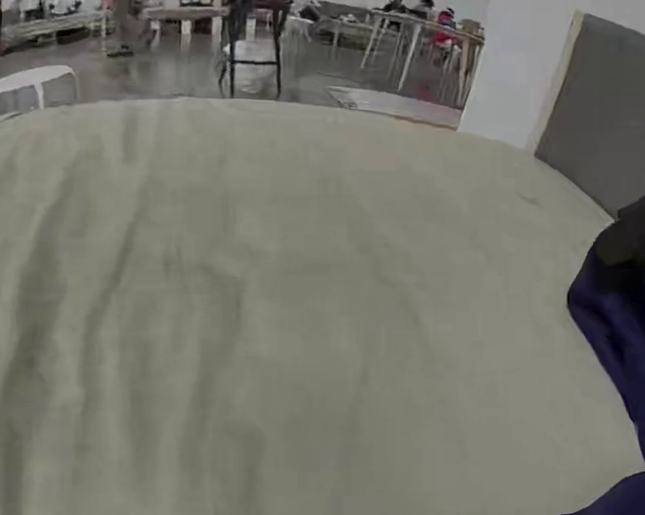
depth of the spot at pixel (x=561, y=344):
31 centimeters.
depth of the spot at pixel (x=100, y=474):
15 centimeters.
depth of the spot at pixel (x=506, y=233):
46 centimeters.
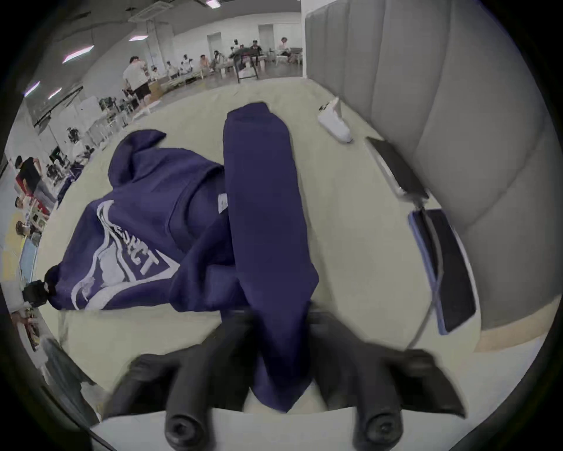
depth of the spot at pixel (x=333, y=83):
40 centimeters.
depth of the spot at pixel (x=326, y=165):
23 centimeters.
depth of the spot at pixel (x=286, y=167):
21 centimeters.
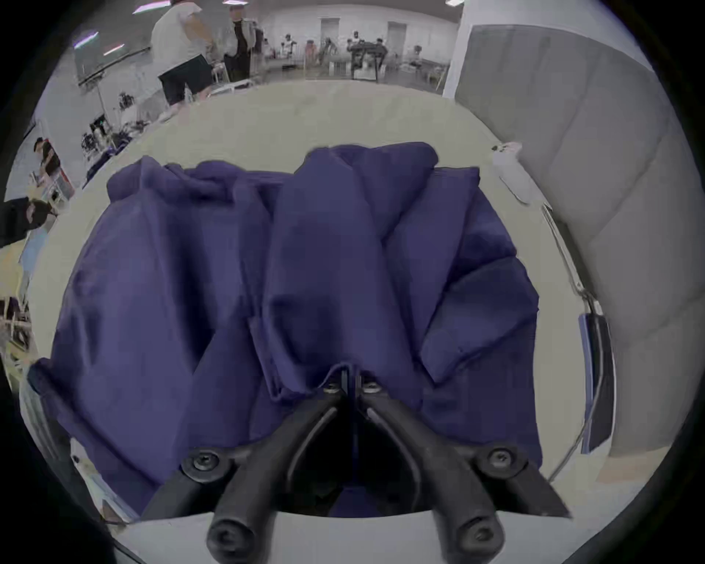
depth of the spot at pixel (x=391, y=116):
30 centimeters.
depth of the spot at pixel (x=412, y=328):
11 centimeters.
depth of the spot at pixel (x=290, y=102):
33 centimeters.
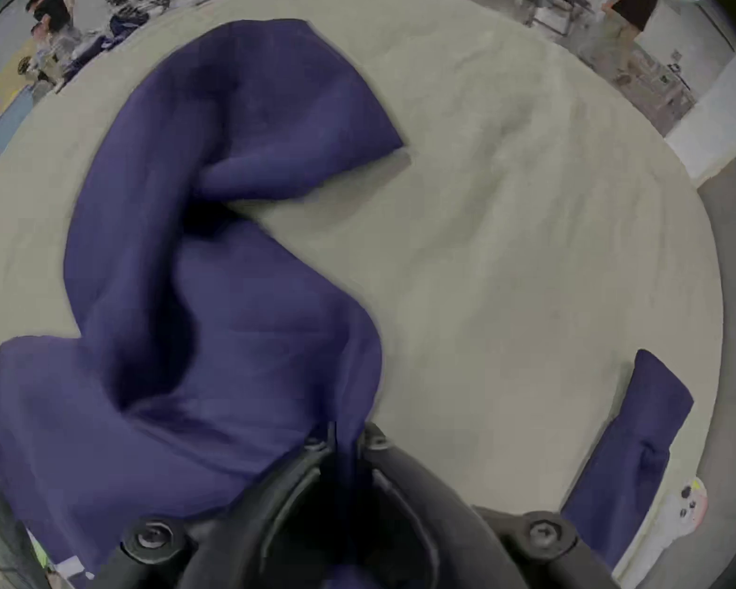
depth of the spot at pixel (x=142, y=416):
9 centimeters.
depth of the spot at pixel (x=496, y=237):
14 centimeters.
depth of the spot at pixel (x=230, y=458):
10 centimeters.
